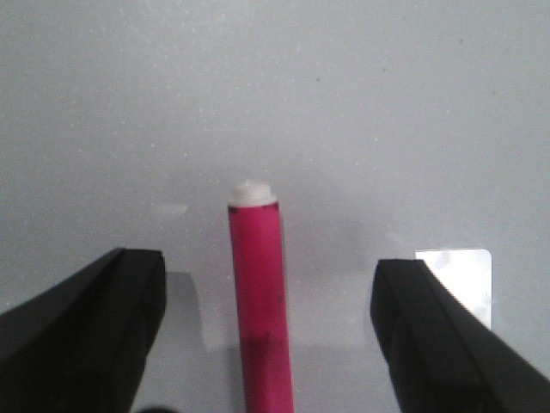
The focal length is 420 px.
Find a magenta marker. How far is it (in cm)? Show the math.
Pixel: (254, 218)
Edges: (236, 299), (284, 295)
Size in the image = √((284 - 236)² + (299 - 295)²) = 48 px
True size ≈ 1.5 cm
Depth = focal length × true size / size in the image = 420 × 1.5 / 48 = 13.1 cm
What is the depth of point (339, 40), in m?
0.135
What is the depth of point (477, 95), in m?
0.137
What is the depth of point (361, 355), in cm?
14.2
